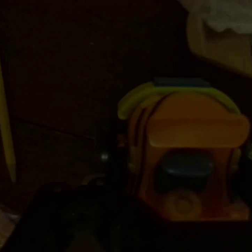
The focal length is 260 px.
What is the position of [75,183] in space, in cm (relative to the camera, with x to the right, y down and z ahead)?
(-4.0, 4.6, 20.5)

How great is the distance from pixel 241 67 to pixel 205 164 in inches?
3.23

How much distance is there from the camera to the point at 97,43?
0.609 feet

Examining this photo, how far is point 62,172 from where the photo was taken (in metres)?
0.203

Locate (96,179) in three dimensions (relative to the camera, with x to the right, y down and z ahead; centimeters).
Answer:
(-1.4, 2.6, 12.2)

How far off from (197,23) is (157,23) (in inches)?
1.08

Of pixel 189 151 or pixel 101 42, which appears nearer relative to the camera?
pixel 189 151

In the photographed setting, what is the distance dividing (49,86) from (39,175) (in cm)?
7.0

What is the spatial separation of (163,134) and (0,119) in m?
0.129

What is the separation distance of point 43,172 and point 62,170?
14mm

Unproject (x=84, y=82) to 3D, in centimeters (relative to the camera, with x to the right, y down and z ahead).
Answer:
(-3.0, -3.2, 19.1)

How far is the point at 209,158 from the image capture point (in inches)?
5.32

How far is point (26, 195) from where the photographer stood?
206 mm

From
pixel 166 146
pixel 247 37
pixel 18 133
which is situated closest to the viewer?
pixel 166 146

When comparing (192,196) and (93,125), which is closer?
(192,196)

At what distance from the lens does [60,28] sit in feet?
0.602

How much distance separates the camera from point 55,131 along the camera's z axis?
7.76 inches

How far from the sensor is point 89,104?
0.636ft

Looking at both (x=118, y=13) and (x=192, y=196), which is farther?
(x=118, y=13)

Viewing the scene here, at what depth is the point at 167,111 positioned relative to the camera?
135 millimetres

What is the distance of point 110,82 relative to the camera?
0.191 metres

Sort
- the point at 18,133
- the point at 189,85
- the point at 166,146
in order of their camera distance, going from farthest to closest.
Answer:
the point at 18,133 > the point at 189,85 > the point at 166,146

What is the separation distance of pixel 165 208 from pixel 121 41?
119 millimetres
